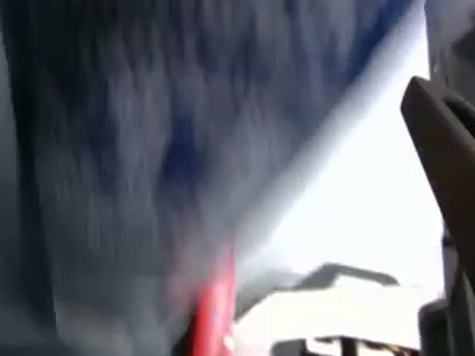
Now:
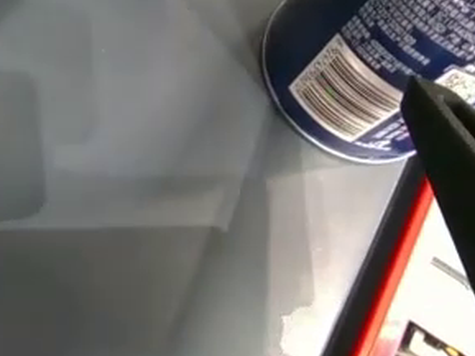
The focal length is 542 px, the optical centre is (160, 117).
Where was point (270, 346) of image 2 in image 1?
out of view
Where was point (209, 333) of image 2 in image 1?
out of view
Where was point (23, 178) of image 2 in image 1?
out of view
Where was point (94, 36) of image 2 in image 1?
out of view
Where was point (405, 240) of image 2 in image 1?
out of view
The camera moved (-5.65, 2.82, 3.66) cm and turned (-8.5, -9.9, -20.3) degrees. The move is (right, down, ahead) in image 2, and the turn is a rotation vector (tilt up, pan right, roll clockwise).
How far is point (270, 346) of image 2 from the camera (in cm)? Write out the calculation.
Same point in image 1: out of view, so can't triangulate
Depth ≈ 15.2 cm
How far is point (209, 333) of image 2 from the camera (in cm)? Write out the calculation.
Same point in image 1: out of view, so can't triangulate
Depth ≈ 15.1 cm
